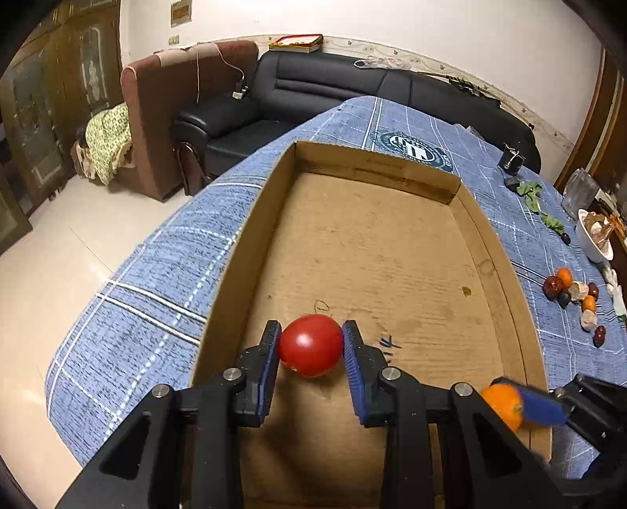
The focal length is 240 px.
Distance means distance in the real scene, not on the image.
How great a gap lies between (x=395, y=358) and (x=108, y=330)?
19.3cm

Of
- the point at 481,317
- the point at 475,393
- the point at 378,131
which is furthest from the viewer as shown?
the point at 378,131

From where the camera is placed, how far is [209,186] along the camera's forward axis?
23.3 centimetres

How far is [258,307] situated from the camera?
149mm

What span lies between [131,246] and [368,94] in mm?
1587

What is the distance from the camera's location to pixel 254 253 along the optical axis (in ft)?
0.517

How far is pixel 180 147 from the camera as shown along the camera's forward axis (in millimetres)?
1159

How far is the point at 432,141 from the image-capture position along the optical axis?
0.423 m

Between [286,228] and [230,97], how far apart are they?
4.787 ft

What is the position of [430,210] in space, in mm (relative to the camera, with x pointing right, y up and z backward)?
(132, 50, -249)

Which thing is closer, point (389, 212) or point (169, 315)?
point (169, 315)

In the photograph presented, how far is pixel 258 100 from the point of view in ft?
4.200

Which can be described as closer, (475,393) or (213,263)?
(475,393)

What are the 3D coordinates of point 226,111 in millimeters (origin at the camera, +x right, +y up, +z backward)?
(-484, 806, -1122)

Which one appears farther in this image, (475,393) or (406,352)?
(406,352)

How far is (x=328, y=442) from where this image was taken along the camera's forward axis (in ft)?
0.328

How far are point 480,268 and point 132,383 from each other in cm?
29.3

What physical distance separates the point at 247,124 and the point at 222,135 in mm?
200

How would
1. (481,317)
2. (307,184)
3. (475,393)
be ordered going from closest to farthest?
(475,393) → (481,317) → (307,184)

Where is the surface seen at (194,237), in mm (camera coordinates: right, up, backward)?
(-95, 14, -177)

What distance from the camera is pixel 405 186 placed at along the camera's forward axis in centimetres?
26.2

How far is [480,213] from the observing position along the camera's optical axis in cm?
21.0

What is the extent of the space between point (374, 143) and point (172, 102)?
1.253 metres
